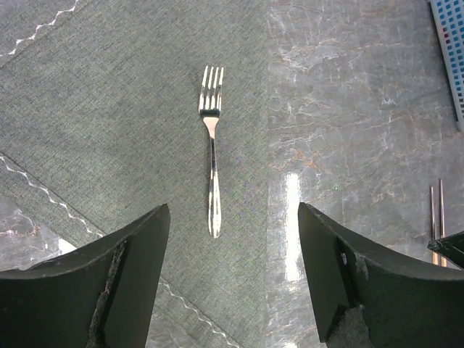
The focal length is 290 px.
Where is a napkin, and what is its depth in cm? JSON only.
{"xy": [109, 109], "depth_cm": 28.8}
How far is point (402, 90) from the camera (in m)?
0.47
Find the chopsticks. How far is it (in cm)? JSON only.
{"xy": [442, 218], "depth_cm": 52.2}
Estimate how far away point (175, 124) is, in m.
0.32
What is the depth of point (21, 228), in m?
0.26
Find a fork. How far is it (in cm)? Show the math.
Location: (212, 167)
Edge pixels: (208, 231), (211, 66)
Apparent size = sqrt((211 - 208)**2 + (231 - 66)**2) = 165 px
True size ~ 19.3 cm
Depth = focal length * true size / apparent size = 290 * 19.3 / 165 = 33.9 cm
